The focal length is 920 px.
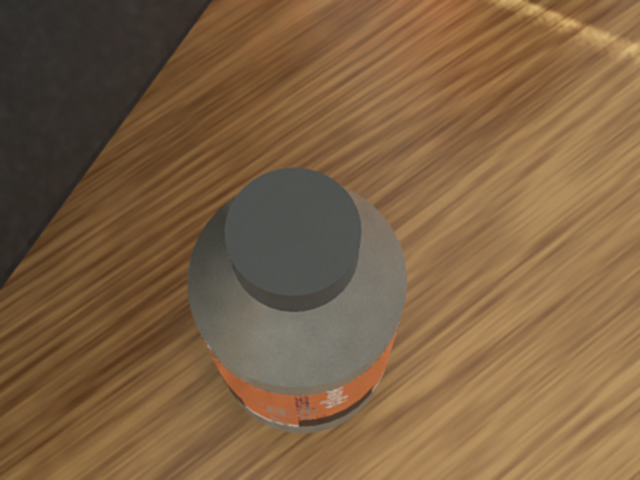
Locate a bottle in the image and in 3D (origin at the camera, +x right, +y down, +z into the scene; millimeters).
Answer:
[298, 298], at (-5, 13, 198)

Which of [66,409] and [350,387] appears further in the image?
[66,409]

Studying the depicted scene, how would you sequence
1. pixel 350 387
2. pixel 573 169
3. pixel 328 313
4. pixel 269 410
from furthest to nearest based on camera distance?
pixel 573 169 > pixel 269 410 > pixel 350 387 > pixel 328 313

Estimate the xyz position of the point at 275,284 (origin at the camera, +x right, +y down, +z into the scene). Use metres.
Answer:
(-0.010, 0.010, 0.197)

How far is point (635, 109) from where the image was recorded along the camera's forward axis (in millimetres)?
339

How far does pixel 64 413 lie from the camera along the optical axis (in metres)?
0.301

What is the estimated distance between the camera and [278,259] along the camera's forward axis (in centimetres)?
19.9

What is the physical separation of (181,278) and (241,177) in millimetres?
43

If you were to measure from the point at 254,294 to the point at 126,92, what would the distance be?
0.142m

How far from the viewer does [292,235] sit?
201 millimetres

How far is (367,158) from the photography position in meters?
0.332

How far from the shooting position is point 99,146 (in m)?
0.328

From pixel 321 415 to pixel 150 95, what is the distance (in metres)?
0.142

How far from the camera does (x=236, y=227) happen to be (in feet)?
0.660

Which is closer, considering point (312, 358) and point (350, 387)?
point (312, 358)

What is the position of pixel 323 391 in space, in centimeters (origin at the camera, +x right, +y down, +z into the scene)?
(0.1, 3.9, 23.4)

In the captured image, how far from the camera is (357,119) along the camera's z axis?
33.8cm

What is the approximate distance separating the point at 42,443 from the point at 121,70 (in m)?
0.124
